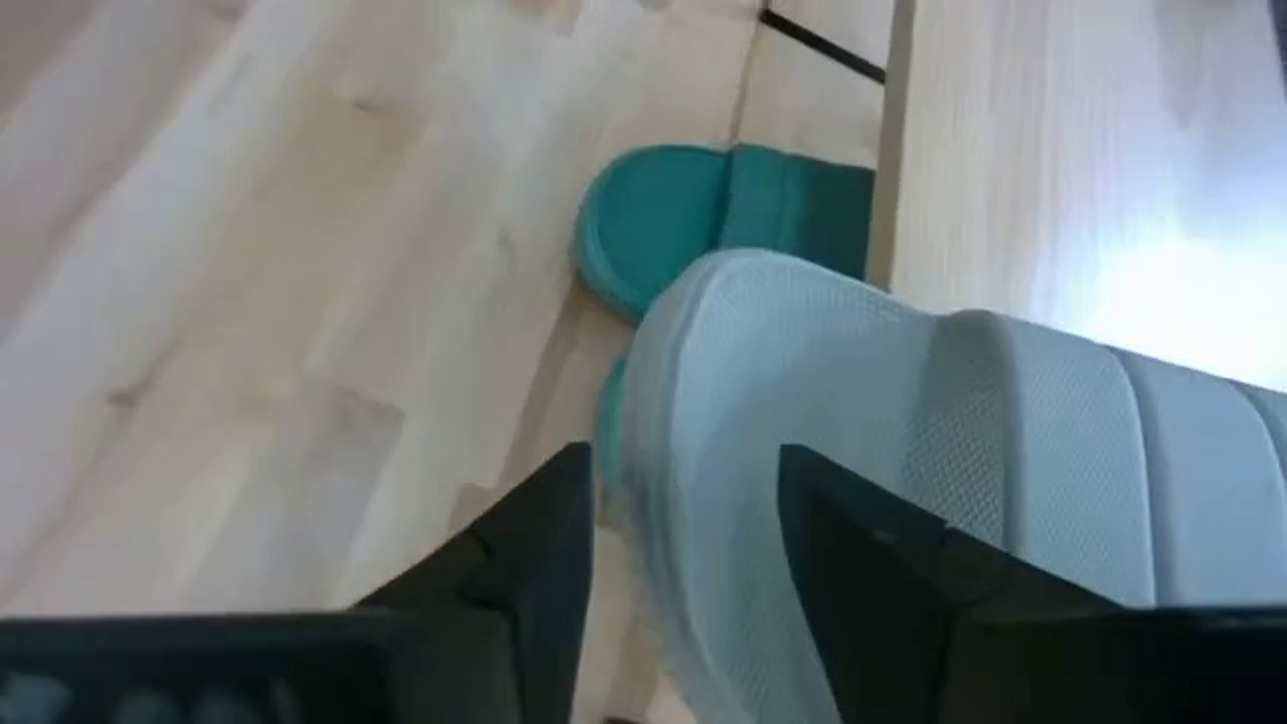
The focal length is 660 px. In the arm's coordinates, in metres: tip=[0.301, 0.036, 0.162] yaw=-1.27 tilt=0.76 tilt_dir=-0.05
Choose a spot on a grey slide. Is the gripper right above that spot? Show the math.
Grey slide: at (1088, 453)
Going straight down, the gripper lands at: (702, 468)
Offset right in the image: about 0.058 m
Offset up in the image: about 0.002 m
Image right, in the arm's axes = (cos(yaw), sin(yaw)) = (cos(-1.27), sin(-1.27)) = (0.296, -0.955)
Image up, in the arm's axes = (-sin(yaw), cos(yaw)) = (0.955, 0.296)
Move = offset right * image right + offset up * image up = 0.058 * (0.296, -0.955) + 0.002 * (0.955, 0.296) = (0.019, -0.055) m
Target = tip + move = (0.301, 0.036) + (0.019, -0.055) = (0.320, -0.019) m
Distance to move = sqrt(0.019^2 + (-0.055)^2) = 0.058 m
Lined up (within 0.02 m)? 0.058 >= 0.02, so no
